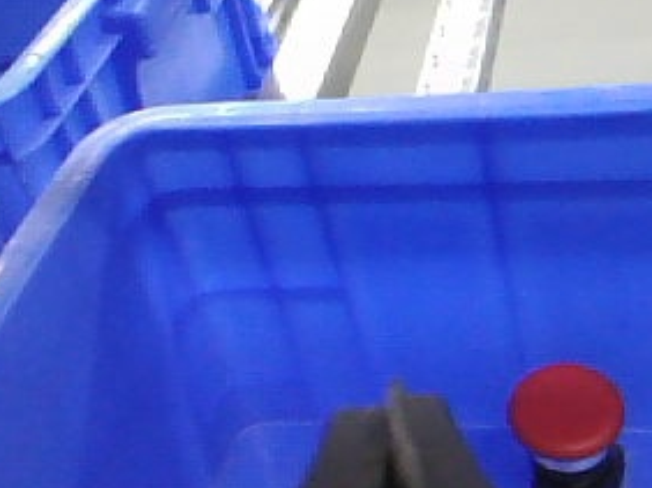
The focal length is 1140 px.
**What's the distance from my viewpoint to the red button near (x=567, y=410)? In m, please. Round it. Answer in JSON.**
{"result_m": 0.38}

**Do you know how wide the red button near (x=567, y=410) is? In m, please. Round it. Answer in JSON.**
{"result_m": 0.04}

